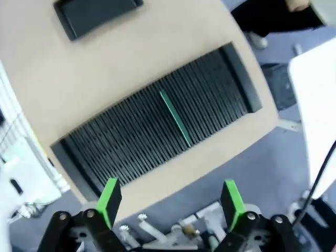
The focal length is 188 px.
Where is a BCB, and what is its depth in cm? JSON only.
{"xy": [174, 118], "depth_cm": 41.6}
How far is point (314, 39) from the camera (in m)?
1.433
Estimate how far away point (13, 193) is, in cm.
37.9
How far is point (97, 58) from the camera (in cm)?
39.3
